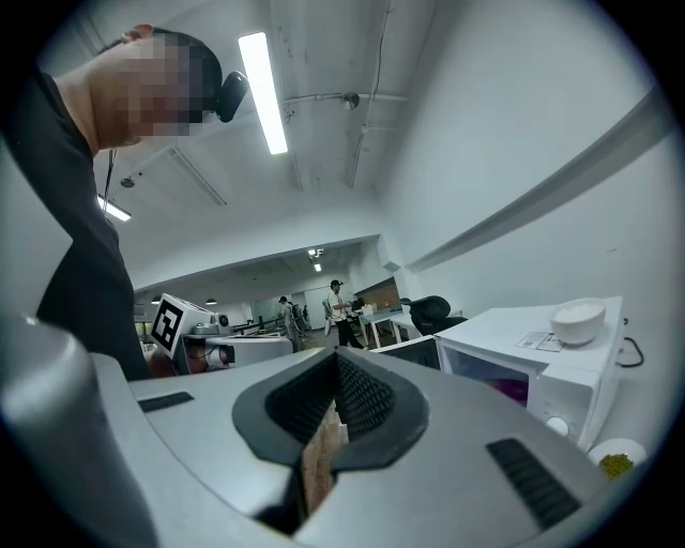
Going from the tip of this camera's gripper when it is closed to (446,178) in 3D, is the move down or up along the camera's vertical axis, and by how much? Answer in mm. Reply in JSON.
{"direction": "up", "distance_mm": 930}

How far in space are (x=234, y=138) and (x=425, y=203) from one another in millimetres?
2601

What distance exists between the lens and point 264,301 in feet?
15.016

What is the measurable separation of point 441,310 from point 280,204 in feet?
9.732

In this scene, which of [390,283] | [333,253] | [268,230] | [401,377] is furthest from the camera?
[333,253]

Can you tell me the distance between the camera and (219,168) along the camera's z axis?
6.409 feet

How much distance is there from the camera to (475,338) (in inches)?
11.81

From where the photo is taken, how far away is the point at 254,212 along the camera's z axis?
2744 mm

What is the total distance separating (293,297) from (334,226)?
9.974 ft

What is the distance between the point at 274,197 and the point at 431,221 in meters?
2.684

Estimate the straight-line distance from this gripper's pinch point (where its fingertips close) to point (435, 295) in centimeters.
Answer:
85.3

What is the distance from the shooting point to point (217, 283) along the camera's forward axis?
4.179 meters

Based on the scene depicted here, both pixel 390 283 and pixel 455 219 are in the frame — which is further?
pixel 390 283

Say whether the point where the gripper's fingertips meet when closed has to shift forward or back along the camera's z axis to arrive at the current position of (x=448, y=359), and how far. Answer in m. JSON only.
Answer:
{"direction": "forward", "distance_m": 0.295}

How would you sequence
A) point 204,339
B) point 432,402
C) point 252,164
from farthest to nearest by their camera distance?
point 252,164
point 204,339
point 432,402

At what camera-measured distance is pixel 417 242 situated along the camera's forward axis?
205.1 cm

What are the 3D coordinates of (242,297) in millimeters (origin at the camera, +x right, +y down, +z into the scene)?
(-2764, 750, 4202)

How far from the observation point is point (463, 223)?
1223 millimetres

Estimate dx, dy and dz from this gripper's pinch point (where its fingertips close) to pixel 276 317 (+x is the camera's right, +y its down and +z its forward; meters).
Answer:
(-1.849, 1.329, 4.427)

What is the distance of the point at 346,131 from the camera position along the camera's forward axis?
184.6 centimetres

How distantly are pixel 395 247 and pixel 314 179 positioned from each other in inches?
75.25

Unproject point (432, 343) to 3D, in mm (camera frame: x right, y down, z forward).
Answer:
(282, 218, 426)

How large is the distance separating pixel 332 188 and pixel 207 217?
2.610 metres

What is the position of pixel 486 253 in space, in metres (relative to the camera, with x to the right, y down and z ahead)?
(1.313, -0.158, 1.152)

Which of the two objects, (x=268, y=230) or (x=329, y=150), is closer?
(x=329, y=150)

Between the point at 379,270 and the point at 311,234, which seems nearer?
the point at 311,234

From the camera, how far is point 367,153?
2.158 meters
